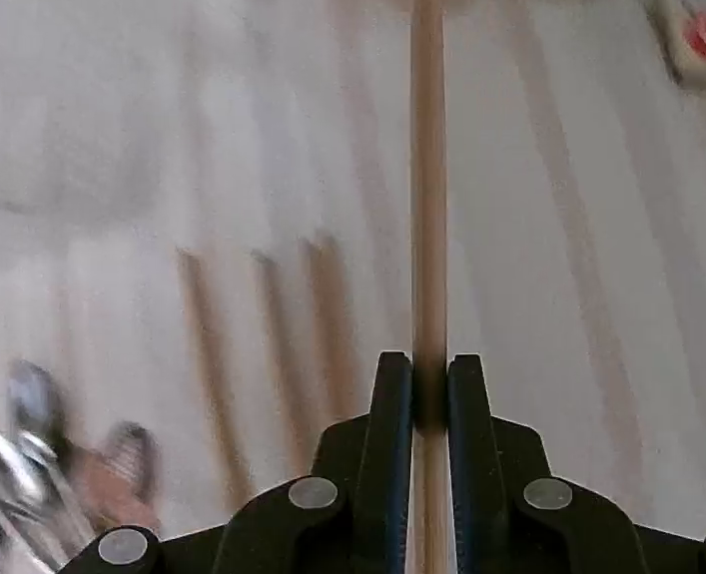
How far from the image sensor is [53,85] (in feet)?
1.03

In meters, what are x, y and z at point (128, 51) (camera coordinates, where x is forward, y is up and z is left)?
(0.301, 0.124, 0.126)

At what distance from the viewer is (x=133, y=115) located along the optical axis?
294mm

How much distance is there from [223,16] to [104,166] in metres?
0.10

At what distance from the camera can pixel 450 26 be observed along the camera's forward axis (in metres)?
0.26

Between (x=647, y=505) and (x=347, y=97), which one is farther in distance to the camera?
(x=347, y=97)

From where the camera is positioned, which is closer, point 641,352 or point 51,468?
point 641,352

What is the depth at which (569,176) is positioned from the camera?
238 mm

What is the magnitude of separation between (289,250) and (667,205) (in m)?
0.16

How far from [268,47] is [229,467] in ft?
0.64

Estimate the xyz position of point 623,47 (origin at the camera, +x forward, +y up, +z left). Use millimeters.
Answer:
(237, 105, -119)

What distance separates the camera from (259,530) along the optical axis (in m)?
0.07

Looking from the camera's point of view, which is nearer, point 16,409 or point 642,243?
point 642,243

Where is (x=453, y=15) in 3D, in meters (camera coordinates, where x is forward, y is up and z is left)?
(0.257, 0.124, -0.044)

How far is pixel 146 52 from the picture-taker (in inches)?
11.69

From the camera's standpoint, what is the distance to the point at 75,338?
0.949 feet

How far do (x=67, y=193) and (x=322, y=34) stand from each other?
0.517ft

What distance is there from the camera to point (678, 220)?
0.738 feet

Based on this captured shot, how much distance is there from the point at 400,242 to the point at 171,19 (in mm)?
176

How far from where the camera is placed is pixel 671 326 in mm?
222

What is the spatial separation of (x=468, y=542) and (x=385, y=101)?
0.22 m
